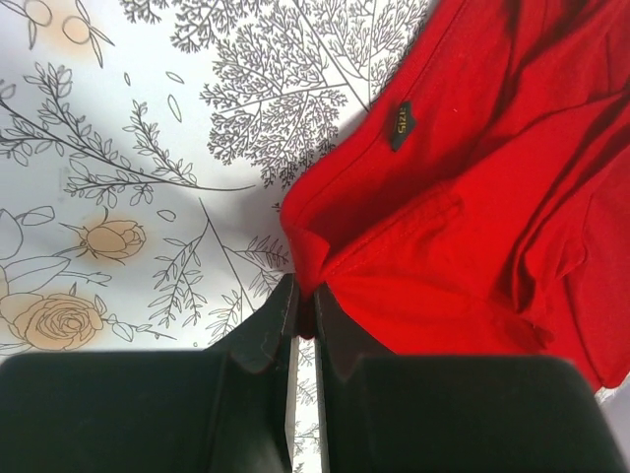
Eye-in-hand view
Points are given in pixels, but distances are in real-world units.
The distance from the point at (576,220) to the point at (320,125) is 21 centimetres.
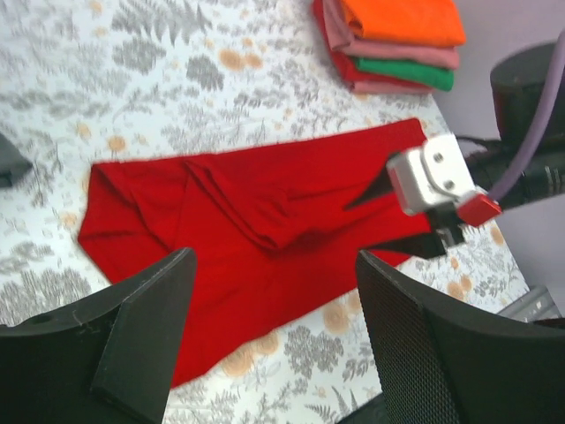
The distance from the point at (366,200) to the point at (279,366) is 21 centimetres.
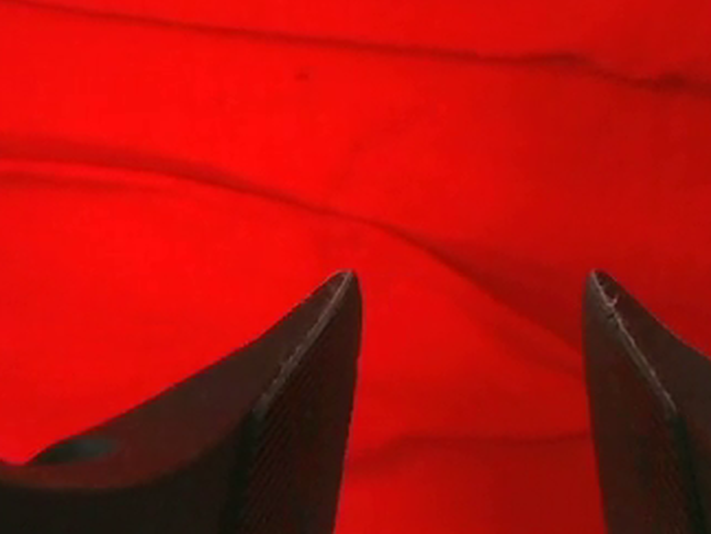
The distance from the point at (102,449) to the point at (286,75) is 16 centimetres.
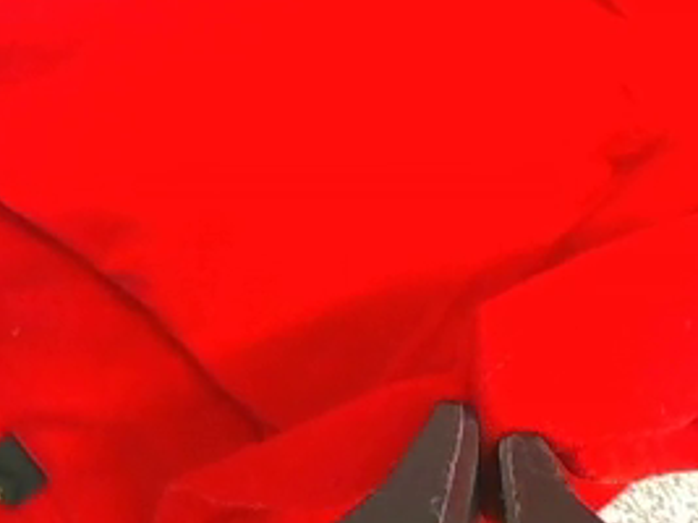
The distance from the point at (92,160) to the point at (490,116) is 11 centimetres.
